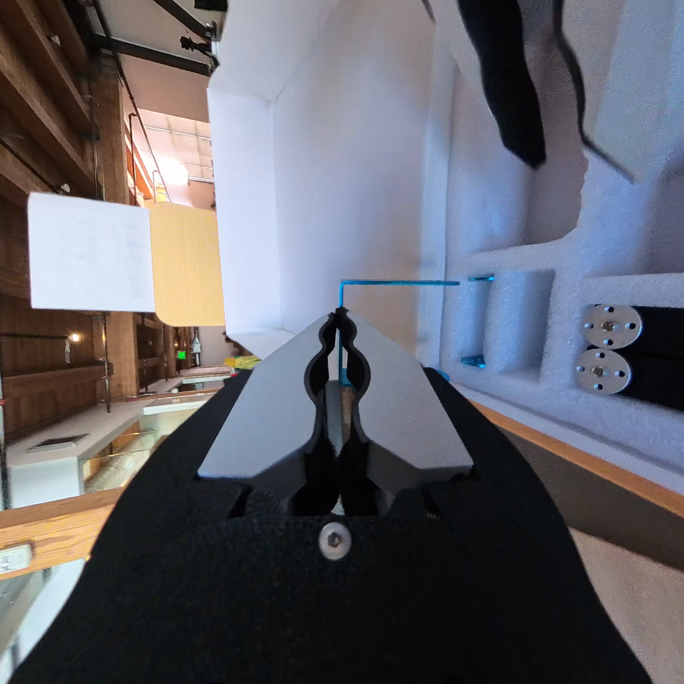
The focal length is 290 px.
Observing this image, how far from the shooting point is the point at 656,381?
0.367 feet

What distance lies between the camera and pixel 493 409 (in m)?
0.158

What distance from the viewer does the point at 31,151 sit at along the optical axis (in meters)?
4.232

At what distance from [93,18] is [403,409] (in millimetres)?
8549

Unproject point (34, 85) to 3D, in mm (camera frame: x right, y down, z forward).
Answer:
(-4451, -3709, 4147)

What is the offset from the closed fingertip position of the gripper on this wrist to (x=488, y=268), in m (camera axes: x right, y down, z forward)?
(0.089, -0.030, 0.020)

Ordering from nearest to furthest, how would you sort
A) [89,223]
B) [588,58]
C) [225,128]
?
[588,58]
[225,128]
[89,223]

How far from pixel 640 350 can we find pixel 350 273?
0.210 metres

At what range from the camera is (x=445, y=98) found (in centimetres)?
18.8

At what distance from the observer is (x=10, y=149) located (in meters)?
3.817

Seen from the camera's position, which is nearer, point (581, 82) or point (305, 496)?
point (581, 82)

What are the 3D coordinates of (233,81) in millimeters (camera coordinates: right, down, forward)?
(-138, -332, 366)

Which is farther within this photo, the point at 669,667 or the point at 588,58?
the point at 669,667

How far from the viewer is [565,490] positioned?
0.665 feet

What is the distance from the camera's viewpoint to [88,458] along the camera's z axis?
3083mm

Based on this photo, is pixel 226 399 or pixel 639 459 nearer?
pixel 226 399

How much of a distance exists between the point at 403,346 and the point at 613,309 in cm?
12.4

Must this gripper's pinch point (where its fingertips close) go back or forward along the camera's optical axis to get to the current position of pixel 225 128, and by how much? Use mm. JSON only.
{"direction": "forward", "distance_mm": 233}

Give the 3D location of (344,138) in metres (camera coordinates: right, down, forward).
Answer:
(0.002, -0.194, 0.273)

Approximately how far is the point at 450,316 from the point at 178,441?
18.2cm

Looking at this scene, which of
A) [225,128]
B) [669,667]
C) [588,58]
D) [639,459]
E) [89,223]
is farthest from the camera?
[89,223]

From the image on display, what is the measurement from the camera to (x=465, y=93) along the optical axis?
0.597 feet

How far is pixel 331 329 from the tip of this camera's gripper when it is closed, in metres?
0.033

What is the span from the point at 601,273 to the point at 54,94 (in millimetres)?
7771

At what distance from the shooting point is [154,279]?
0.750 meters

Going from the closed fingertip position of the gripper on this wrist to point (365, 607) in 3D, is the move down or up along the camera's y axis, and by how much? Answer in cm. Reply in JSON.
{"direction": "down", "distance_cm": 5.4}

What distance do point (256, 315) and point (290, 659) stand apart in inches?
16.81
